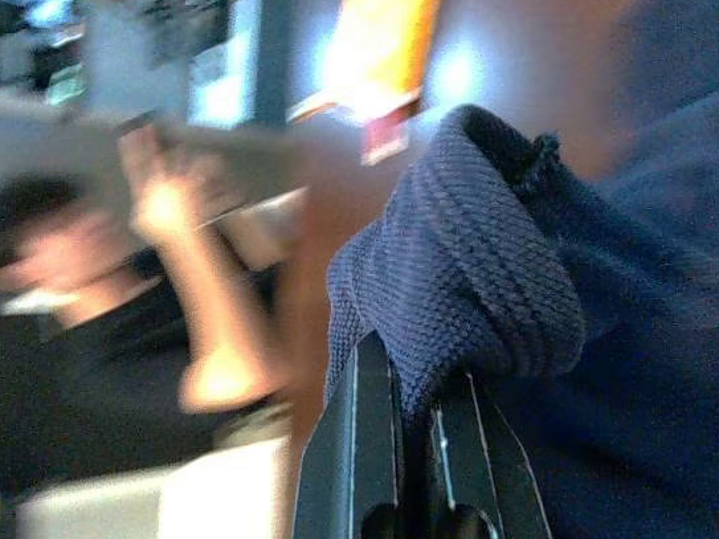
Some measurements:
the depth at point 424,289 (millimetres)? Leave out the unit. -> 75
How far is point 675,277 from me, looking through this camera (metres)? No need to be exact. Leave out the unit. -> 0.09
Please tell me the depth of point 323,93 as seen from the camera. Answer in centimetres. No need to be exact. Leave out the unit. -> 53
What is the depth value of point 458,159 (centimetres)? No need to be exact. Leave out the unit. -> 7
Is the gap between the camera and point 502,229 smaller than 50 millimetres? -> no
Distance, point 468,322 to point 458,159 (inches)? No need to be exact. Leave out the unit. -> 1
